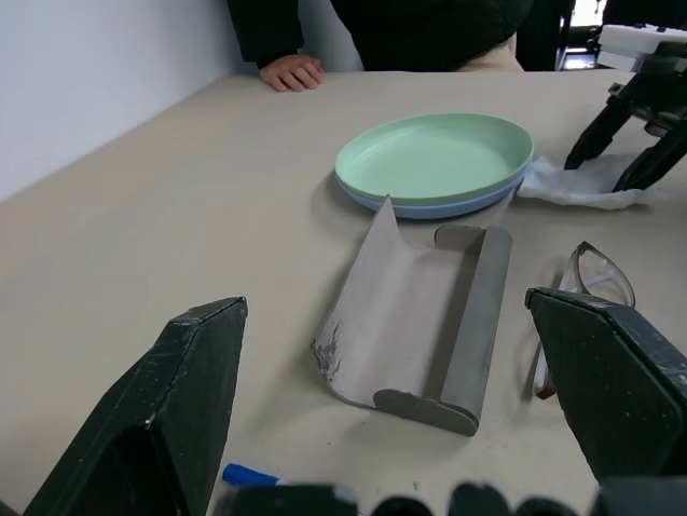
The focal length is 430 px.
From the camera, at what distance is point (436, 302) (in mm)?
296

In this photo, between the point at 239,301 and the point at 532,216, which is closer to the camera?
the point at 239,301

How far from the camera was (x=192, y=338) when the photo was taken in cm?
7.4

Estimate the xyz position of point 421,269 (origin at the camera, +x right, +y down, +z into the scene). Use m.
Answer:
(0.059, 0.009, 0.325)

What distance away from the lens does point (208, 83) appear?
881mm

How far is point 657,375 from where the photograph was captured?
0.063 metres

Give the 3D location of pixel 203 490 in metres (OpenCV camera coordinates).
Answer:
(-0.024, 0.040, 0.072)

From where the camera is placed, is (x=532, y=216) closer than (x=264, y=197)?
Yes

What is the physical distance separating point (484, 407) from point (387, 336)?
0.075 meters

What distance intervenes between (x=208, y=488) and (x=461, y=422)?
0.568 feet

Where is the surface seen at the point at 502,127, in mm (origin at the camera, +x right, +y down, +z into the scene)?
(163, -134, 437)

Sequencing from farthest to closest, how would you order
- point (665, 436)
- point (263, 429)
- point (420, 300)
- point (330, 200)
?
point (330, 200), point (420, 300), point (263, 429), point (665, 436)

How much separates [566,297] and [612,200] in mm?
304

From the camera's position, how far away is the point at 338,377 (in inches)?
10.12

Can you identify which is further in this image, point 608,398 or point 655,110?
point 655,110

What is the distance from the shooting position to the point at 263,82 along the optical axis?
0.782m

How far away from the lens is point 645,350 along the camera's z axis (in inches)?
2.66

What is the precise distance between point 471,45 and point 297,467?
82.2 centimetres

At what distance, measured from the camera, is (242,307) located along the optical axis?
10.2cm

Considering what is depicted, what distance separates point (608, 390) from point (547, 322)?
0.025m

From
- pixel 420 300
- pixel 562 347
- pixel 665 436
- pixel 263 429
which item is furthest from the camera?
pixel 420 300

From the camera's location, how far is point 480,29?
31.14 inches

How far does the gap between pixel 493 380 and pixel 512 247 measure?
0.399 feet
